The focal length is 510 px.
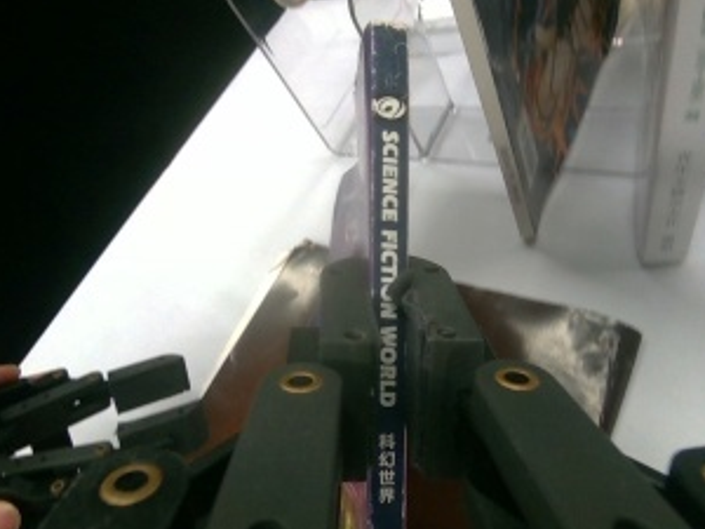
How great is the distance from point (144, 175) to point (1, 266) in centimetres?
38.1

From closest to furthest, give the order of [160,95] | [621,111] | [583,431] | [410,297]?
[583,431] < [410,297] < [621,111] < [160,95]

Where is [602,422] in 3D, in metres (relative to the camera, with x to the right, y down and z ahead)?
(0.100, 0.063, 0.208)

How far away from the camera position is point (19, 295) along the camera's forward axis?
1093mm

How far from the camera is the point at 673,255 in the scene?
22.6cm

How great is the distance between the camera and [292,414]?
64 mm

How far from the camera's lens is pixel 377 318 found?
93mm

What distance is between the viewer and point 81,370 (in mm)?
380

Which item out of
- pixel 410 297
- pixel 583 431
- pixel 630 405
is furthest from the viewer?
pixel 630 405

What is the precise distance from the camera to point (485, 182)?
0.30 m

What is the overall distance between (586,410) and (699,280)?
76mm

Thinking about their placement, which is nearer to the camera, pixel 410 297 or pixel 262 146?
pixel 410 297

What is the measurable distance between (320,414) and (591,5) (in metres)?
0.29

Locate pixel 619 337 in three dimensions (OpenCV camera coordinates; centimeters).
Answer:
(11.3, 3.1, 22.0)

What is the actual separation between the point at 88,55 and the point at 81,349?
93.5 centimetres

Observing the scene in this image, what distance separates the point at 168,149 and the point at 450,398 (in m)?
1.34

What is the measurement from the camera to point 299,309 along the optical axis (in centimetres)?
30.9

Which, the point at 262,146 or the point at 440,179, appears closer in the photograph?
the point at 440,179

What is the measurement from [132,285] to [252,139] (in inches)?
6.28

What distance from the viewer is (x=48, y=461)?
0.682 feet

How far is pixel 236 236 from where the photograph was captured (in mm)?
383

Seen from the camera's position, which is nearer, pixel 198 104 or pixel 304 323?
pixel 304 323

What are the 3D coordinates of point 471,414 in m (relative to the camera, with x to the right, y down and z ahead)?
(0.017, 0.022, 0.074)
